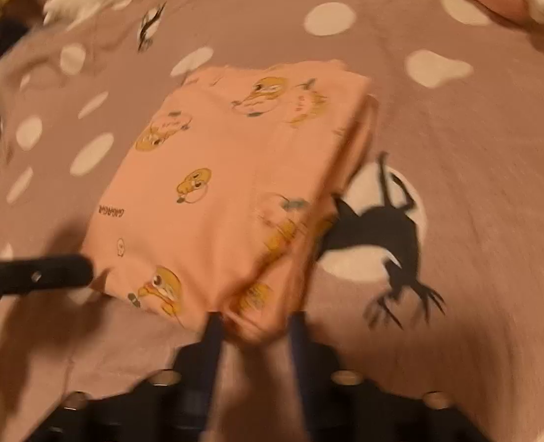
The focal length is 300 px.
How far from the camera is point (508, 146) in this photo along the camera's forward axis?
0.521ft

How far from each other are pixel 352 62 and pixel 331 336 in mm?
256

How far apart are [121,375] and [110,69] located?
540 mm

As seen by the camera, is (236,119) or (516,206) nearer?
(516,206)

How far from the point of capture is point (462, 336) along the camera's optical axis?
10.8 centimetres

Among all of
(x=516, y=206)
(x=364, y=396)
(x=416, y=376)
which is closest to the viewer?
(x=364, y=396)

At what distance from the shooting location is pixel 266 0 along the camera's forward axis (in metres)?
0.37

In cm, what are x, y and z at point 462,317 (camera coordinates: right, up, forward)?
(8.6, -4.1, 11.3)

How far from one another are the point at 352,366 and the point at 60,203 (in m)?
0.32

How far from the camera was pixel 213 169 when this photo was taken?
179 millimetres

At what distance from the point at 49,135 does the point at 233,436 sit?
0.57 m

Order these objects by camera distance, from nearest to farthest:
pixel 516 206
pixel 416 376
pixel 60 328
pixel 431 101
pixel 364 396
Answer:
pixel 364 396 < pixel 416 376 < pixel 516 206 < pixel 60 328 < pixel 431 101

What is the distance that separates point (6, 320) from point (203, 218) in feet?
0.75

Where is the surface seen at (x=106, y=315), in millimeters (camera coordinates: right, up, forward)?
(-104, -58, 166)

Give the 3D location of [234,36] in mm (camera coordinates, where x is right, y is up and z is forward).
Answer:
(-50, 262, 374)

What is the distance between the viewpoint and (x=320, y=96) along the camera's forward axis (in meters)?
0.19

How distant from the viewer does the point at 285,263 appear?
0.459 feet

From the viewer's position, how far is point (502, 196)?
0.14 metres

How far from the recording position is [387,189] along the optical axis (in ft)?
0.54

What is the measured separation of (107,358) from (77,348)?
0.03m

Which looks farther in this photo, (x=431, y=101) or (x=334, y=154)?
(x=431, y=101)

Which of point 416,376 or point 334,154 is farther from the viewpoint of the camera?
point 334,154

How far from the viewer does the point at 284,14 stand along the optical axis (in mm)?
355
